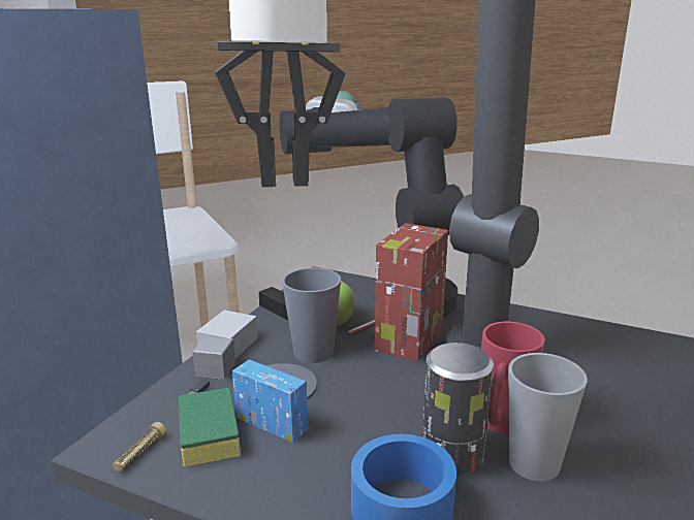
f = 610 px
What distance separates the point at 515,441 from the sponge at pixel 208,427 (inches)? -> 12.5
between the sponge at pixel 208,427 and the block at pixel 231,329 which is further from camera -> block
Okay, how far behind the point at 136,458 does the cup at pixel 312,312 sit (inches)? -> 5.1
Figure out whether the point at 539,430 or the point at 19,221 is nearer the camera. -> point at 539,430
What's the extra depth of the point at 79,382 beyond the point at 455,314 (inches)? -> 7.2
